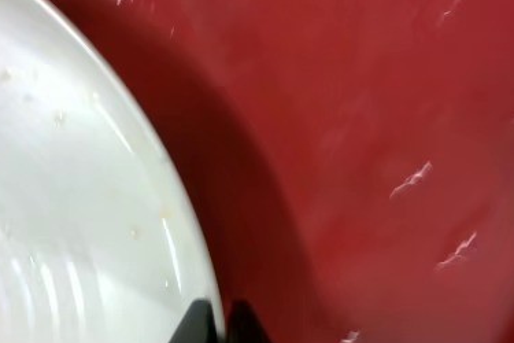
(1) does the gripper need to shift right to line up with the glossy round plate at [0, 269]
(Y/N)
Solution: N.
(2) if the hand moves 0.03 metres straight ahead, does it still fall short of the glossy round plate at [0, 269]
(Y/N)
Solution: N.
